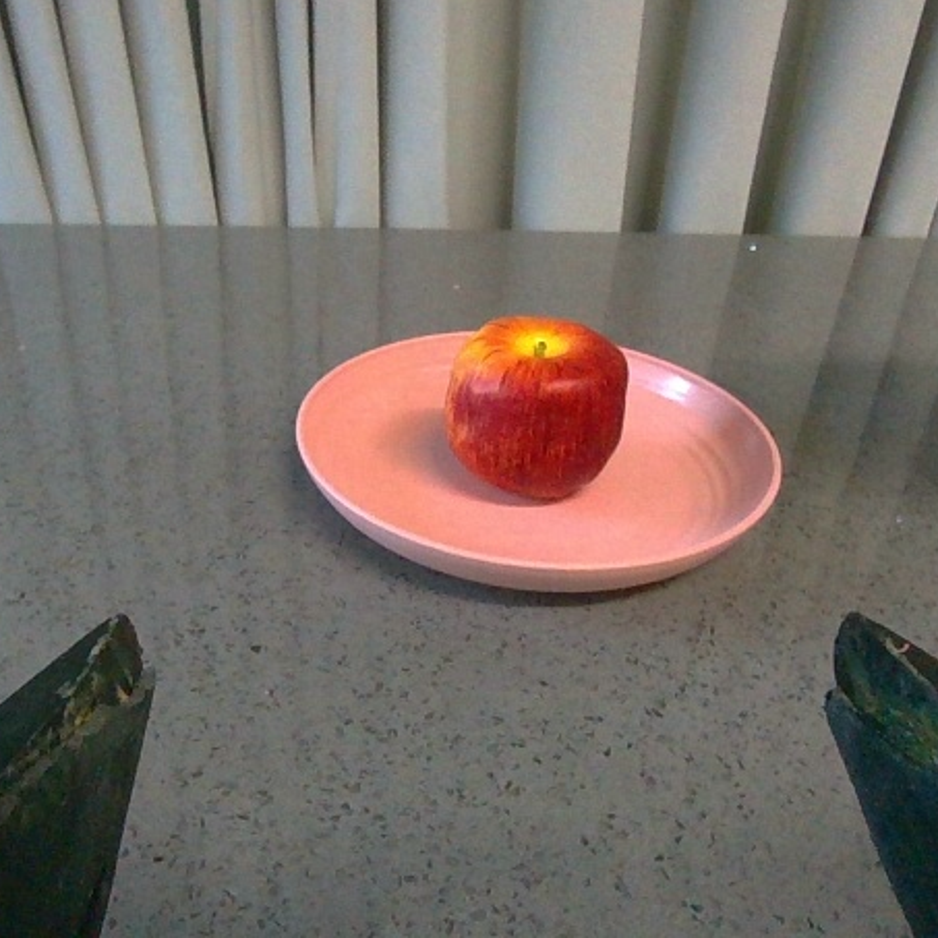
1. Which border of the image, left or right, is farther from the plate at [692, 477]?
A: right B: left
B
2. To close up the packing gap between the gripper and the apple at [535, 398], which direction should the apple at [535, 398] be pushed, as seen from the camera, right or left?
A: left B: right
A
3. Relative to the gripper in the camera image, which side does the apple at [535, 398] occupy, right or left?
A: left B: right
B
